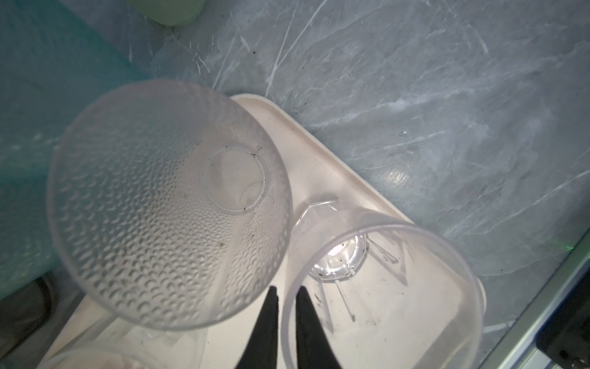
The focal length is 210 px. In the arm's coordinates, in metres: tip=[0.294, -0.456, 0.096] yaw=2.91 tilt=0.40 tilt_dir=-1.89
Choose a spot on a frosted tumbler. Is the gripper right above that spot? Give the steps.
Frosted tumbler: at (369, 255)
Where the gripper would land: (282, 239)
Offset right in the picture ≈ 0.071 m
Offset up in the picture ≈ -0.011 m
Picture right, in the arm's axes = (cos(yaw), sin(yaw)) = (cos(2.91), sin(2.91)) = (-0.973, 0.230)
Picture up, in the arm's axes = (-sin(yaw), cos(yaw)) = (-0.230, -0.973)
Move = offset right × picture right + offset up × picture up = 0.071 × (-0.973, 0.230) + (-0.011) × (-0.230, -0.973) = (-0.067, 0.027) m
New position = tip + move = (0.294, -0.456) + (-0.067, 0.027) = (0.227, -0.429) m
Distance to move = √((-0.067)² + 0.027²) = 0.072 m
Lined up (within 0.02 m)? 0.072 ≥ 0.02, so no
